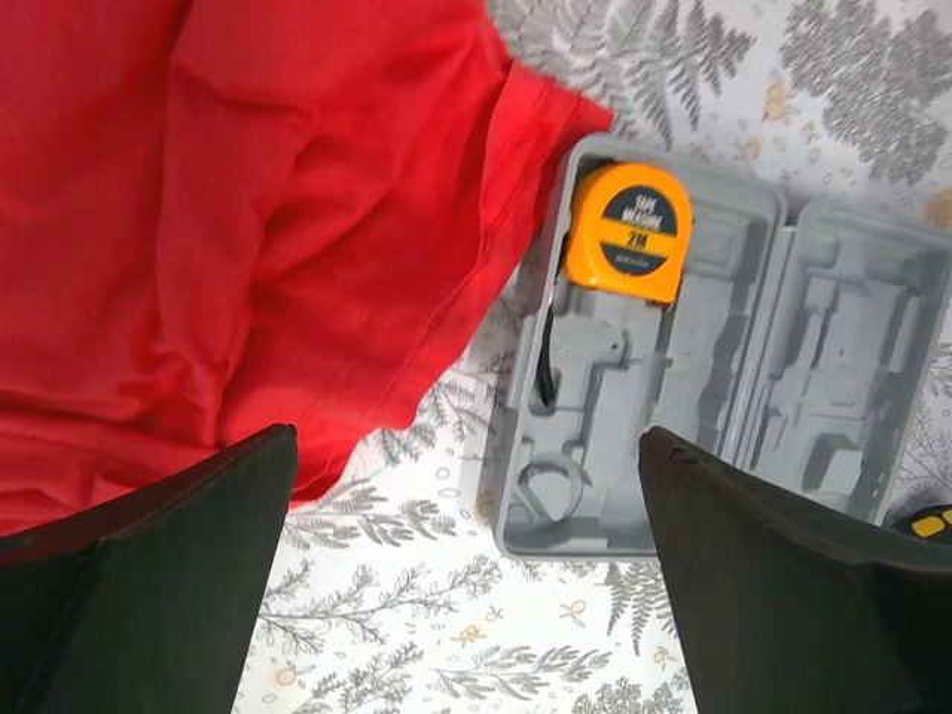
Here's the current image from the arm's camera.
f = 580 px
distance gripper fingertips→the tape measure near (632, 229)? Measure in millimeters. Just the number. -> 153
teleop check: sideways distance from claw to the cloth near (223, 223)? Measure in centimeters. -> left by 8.3
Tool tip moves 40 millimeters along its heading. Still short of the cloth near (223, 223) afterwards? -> Yep
